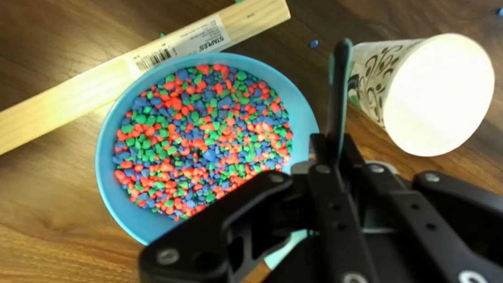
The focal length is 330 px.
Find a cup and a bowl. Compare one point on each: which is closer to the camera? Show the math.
Cup: pixel (421, 80), depth ~ 22.4 cm
Bowl: pixel (146, 225), depth ~ 27.6 cm
Depths: 22.4 < 27.6
Closer to the camera: cup
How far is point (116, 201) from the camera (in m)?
0.26
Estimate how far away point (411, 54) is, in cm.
21.8
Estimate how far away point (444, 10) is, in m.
0.34
